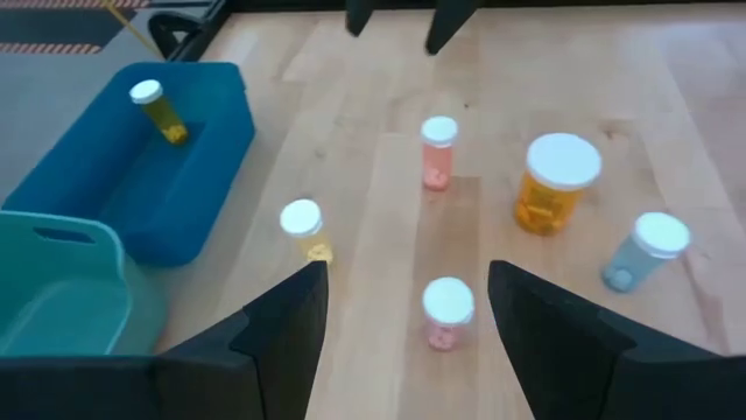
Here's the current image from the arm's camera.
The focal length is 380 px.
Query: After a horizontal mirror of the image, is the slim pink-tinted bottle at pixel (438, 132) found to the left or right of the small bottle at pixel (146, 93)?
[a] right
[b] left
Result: [b]
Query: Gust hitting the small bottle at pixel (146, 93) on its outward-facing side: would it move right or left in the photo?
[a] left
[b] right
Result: [b]
